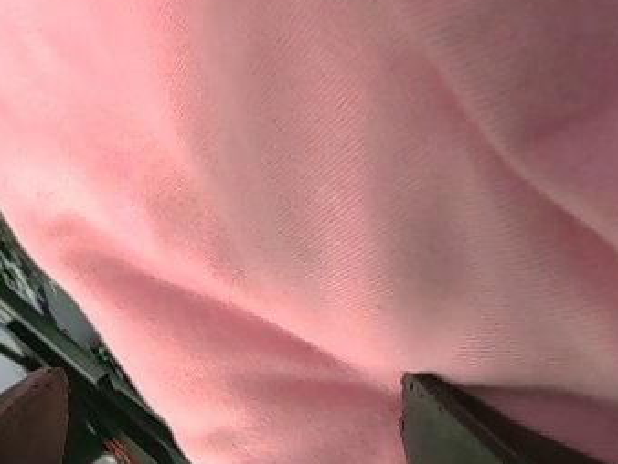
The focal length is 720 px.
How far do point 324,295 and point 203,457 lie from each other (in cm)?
7.5

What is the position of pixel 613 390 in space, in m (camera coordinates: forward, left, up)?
(0.104, -0.043, -0.023)

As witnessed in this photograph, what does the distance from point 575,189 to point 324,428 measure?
0.08m

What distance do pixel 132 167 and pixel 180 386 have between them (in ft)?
0.18

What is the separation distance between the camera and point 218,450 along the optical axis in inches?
6.80

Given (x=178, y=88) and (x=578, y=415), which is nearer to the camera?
(x=578, y=415)

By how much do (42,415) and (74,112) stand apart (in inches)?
2.75

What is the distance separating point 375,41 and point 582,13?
0.090 ft

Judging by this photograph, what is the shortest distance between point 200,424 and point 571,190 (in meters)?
0.11

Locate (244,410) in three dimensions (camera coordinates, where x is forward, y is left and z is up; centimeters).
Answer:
(16.1, 1.5, -4.1)

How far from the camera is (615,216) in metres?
0.09

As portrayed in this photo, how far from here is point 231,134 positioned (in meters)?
0.13

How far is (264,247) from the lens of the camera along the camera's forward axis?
13.5 cm

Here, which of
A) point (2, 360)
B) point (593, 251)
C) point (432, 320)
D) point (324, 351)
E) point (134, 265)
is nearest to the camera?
point (593, 251)

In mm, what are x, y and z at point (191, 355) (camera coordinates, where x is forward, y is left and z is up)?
(165, 28, -29)

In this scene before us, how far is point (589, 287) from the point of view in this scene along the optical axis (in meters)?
0.10

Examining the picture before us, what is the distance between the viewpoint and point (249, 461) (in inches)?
6.59

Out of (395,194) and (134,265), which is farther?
(134,265)

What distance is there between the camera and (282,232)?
0.13 m

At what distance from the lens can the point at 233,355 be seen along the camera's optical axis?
0.16 m

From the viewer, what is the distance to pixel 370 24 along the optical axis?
0.330 ft

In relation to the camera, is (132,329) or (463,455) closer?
(463,455)

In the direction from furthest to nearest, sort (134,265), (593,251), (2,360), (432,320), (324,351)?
(2,360) > (134,265) > (324,351) > (432,320) > (593,251)
